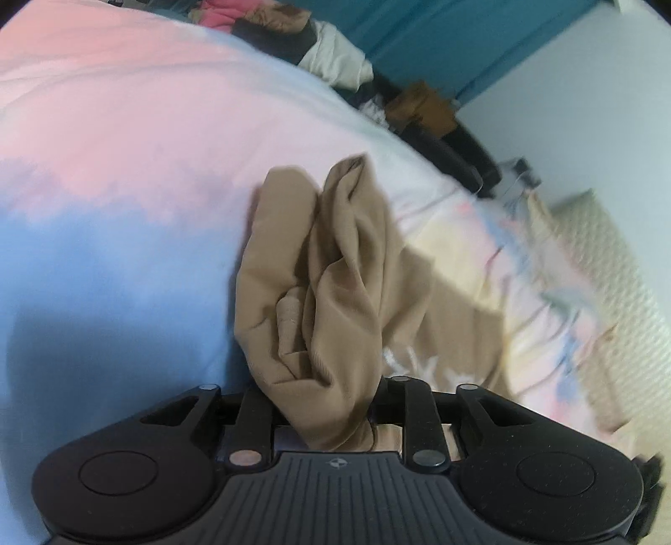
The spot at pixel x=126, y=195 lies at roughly 14.7 cm from the camera.
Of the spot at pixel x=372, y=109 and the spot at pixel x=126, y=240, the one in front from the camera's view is the spot at pixel x=126, y=240.
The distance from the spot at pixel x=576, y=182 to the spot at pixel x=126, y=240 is 162.1 cm.
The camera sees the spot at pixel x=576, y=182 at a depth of 108.4 cm.
